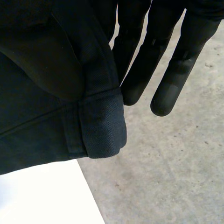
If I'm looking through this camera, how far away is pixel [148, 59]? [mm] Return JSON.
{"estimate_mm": 135}

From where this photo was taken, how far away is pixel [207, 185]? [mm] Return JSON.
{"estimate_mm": 594}

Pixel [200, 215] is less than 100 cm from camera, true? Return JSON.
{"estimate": true}

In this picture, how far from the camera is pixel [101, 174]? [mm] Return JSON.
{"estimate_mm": 688}

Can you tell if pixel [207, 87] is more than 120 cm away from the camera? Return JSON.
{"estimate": false}

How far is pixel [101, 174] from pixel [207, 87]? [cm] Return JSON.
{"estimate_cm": 47.7}

